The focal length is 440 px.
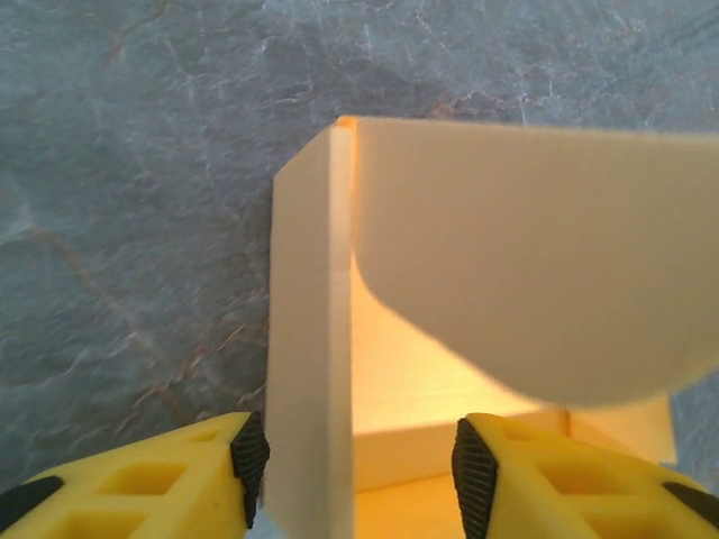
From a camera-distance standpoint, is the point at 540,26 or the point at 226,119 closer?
the point at 226,119

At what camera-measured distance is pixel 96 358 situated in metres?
0.11

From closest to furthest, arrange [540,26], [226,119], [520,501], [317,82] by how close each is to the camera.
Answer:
[520,501], [226,119], [317,82], [540,26]

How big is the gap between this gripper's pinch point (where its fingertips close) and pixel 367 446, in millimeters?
56

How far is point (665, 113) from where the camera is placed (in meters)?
0.33

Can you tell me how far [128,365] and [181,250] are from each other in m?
0.03

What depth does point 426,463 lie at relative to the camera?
156 mm

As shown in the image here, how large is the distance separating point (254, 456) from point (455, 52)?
0.19 m

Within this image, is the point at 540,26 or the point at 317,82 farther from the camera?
the point at 540,26

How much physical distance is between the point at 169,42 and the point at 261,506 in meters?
0.14

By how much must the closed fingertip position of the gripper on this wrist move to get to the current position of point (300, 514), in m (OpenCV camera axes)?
(-0.014, 0.025, 0.013)

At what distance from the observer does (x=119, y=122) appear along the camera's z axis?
0.12 metres

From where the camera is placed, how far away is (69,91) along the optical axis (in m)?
0.11

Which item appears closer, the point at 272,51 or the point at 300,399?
the point at 300,399

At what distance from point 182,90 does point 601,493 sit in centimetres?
14.0

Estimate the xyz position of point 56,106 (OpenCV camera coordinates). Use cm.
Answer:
(-7.6, -4.2, 11.2)

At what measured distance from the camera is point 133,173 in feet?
0.39

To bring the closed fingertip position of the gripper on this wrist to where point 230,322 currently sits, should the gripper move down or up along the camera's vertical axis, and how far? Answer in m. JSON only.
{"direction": "up", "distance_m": 0.020}

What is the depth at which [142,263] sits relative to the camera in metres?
0.12

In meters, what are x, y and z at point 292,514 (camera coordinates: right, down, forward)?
(-0.016, 0.062, 0.111)

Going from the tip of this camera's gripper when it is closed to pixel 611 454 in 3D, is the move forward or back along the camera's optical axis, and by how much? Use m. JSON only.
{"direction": "back", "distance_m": 0.023}

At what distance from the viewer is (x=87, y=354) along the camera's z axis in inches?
4.23

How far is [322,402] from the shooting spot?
0.10m

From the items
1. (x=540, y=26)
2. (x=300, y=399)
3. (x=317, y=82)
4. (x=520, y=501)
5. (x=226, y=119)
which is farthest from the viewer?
(x=540, y=26)

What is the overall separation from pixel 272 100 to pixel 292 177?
4.2 cm

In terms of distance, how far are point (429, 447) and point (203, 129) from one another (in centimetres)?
13.1

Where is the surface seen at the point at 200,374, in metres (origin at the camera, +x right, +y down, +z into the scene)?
(-0.042, 0.029, 0.121)
